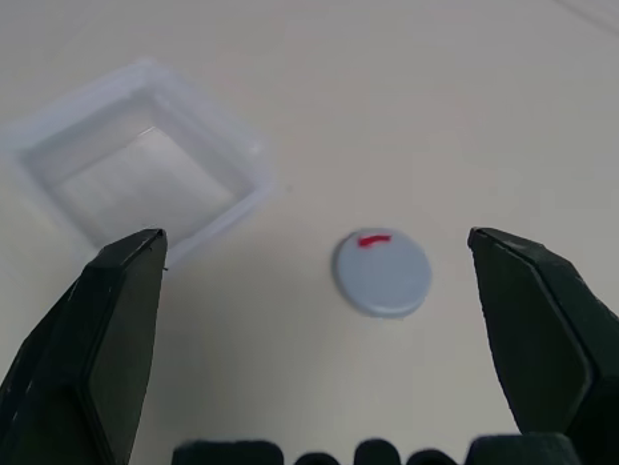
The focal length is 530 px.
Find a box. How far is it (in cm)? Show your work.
Pixel: (131, 164)
Opposite edges: (70, 223), (205, 99)
Size in the image = sqrt((205 - 70)**2 + (223 - 99)**2) = 183 px
Physical size ~ 10.9 cm
Depth = focal length * physical size / size in the image = 530 * 10.9 / 183 = 31.6 cm
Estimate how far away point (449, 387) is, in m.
0.249
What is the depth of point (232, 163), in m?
0.311
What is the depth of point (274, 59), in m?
0.378
